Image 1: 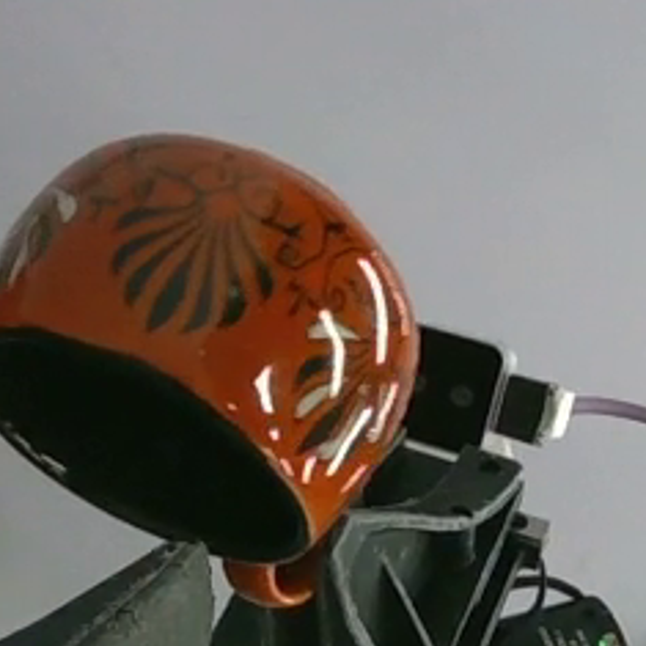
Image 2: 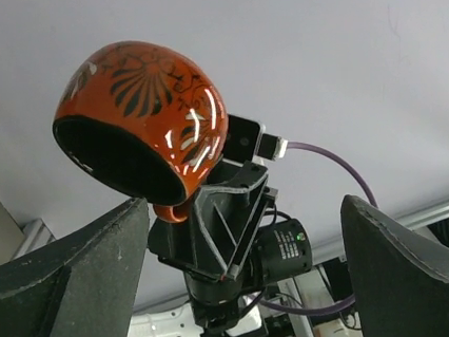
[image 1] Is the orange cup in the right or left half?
left

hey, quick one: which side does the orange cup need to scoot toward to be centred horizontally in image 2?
right

